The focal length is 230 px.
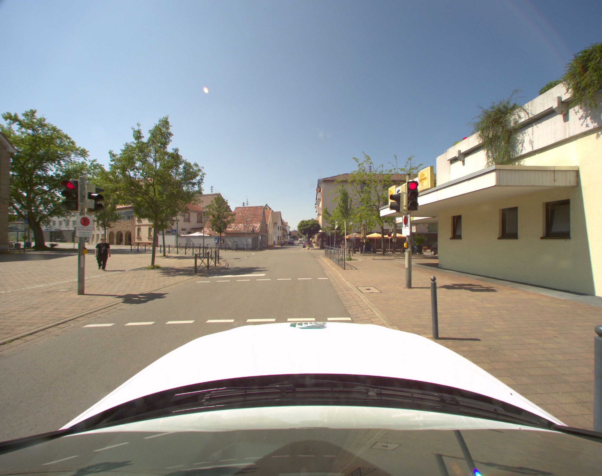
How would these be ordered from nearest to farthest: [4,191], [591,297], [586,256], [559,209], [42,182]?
[591,297]
[586,256]
[559,209]
[4,191]
[42,182]

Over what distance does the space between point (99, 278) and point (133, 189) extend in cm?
407

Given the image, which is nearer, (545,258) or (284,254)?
(545,258)

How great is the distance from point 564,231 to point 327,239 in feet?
114

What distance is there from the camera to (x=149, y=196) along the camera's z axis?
42.1 ft

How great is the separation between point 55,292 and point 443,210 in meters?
14.6

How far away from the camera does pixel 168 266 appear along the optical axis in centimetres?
1359

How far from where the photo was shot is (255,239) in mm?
35774

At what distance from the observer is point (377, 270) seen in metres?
9.98

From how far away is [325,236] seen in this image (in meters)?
40.5

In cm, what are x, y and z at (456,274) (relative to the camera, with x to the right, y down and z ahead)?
(561, 139, 836)

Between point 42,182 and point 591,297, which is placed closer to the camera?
point 591,297

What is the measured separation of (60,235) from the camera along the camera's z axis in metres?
63.9

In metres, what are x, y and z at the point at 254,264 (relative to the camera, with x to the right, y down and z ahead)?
(-3.33, 1.80, 14.81)

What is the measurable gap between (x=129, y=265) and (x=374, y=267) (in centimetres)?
1436

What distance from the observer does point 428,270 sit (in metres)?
9.59

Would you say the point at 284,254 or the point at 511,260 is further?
the point at 284,254

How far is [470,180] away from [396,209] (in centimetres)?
214

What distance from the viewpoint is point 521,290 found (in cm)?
575

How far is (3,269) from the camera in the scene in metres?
11.0

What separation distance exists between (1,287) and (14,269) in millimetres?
6061

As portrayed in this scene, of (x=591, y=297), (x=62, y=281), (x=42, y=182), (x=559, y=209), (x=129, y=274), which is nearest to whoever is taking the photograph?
(x=591, y=297)

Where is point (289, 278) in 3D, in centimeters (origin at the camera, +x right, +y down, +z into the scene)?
(-63, 157, 866)
